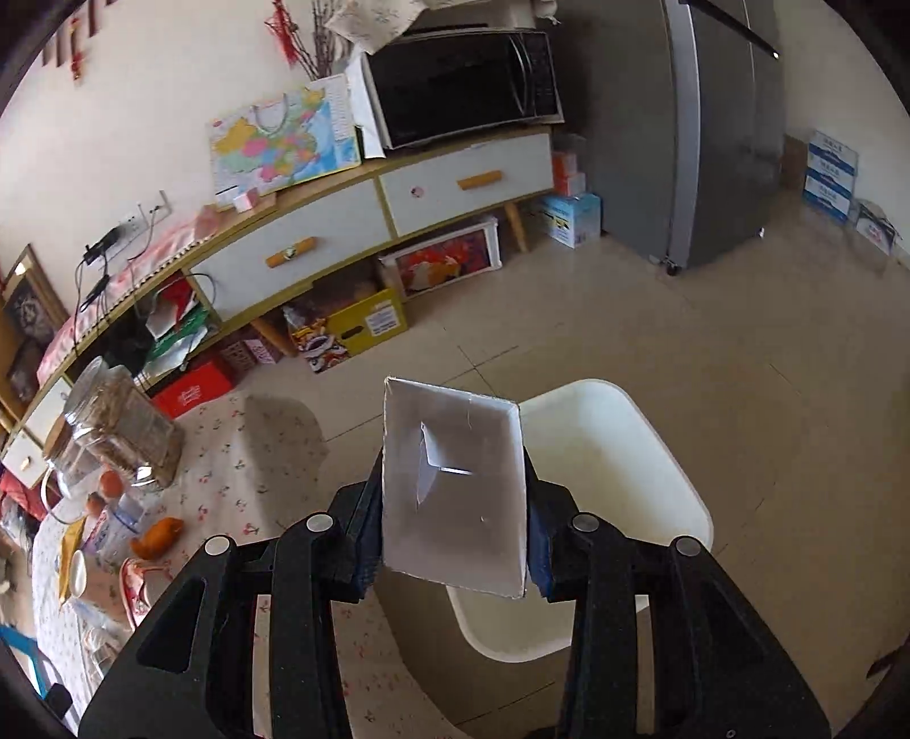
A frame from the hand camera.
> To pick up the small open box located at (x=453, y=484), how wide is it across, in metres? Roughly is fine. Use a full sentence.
The real width of the small open box located at (x=453, y=484) is roughly 0.04 m.
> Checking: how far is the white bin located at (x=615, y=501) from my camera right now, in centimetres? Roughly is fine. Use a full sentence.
Looking through the camera, the white bin located at (x=615, y=501) is about 39 cm away.
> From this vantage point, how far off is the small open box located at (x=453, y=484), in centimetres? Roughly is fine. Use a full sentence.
In camera coordinates, the small open box located at (x=453, y=484) has a depth of 9 cm.
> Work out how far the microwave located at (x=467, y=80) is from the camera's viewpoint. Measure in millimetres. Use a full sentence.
The microwave located at (x=467, y=80) has a depth from the camera of 572 mm.
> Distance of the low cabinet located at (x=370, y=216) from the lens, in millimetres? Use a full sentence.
From where the picture was taken, the low cabinet located at (x=370, y=216) is about 739 mm away.
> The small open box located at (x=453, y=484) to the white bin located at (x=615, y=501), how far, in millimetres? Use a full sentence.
The distance separating the small open box located at (x=453, y=484) and the white bin located at (x=615, y=501) is roughly 387 mm.
